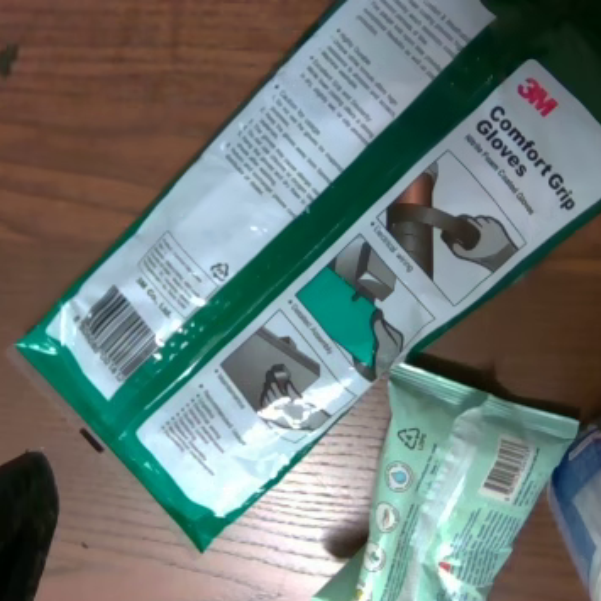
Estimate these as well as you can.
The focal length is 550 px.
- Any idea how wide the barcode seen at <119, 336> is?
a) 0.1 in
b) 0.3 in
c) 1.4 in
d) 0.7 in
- c)
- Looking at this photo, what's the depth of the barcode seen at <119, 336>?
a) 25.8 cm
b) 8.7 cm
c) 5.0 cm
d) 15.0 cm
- a)
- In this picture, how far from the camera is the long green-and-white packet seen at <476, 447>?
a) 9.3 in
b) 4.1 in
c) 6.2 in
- a)
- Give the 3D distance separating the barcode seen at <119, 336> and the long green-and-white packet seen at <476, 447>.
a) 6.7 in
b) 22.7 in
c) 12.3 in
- a)
